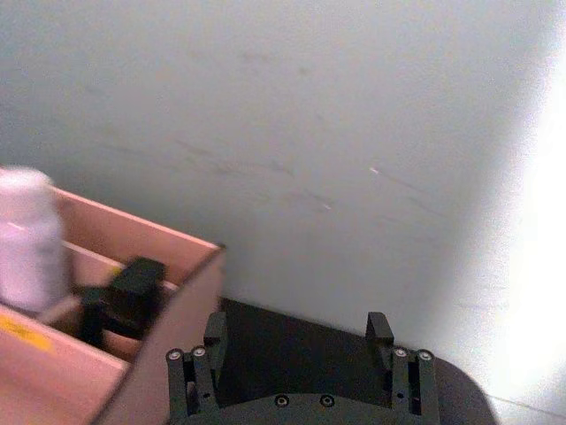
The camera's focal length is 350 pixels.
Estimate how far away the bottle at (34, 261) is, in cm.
25.7
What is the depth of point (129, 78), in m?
0.365
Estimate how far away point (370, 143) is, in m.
0.345
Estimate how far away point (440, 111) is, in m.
0.321
